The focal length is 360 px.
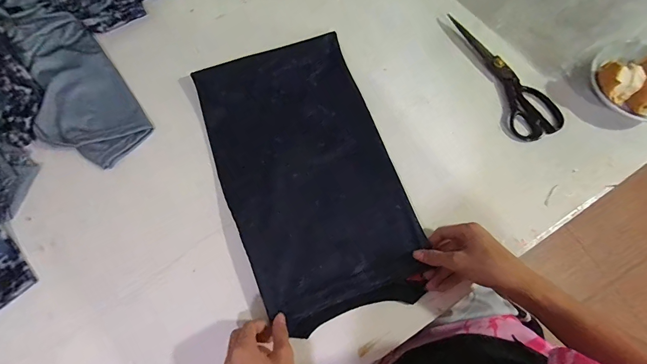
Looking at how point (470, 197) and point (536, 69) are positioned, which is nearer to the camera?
point (470, 197)

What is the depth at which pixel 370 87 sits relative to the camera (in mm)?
557

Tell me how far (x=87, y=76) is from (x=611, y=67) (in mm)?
771

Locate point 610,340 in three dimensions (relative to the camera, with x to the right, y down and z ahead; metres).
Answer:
(0.279, 0.154, 0.347)

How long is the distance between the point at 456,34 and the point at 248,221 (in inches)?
17.37

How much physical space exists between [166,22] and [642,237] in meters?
1.624

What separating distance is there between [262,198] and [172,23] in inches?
13.39

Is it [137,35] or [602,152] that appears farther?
[137,35]

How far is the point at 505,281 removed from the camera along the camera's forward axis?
1.288 feet

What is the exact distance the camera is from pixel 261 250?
0.478 metres

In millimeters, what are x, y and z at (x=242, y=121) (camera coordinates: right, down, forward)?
(-120, -90, 531)

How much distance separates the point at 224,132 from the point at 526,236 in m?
0.449

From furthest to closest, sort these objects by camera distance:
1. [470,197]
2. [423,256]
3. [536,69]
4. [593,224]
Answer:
[593,224]
[536,69]
[470,197]
[423,256]

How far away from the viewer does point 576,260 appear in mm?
1306

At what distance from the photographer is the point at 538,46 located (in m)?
0.573

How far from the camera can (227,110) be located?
1.742 feet

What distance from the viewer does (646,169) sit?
129.0cm

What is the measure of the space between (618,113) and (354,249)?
0.423 meters

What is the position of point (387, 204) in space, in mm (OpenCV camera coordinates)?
(87, 31, 488)

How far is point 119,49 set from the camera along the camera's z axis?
0.564 m

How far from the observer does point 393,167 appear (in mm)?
515

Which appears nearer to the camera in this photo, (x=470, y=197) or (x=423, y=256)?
(x=423, y=256)

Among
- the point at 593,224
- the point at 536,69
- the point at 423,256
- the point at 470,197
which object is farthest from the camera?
the point at 593,224
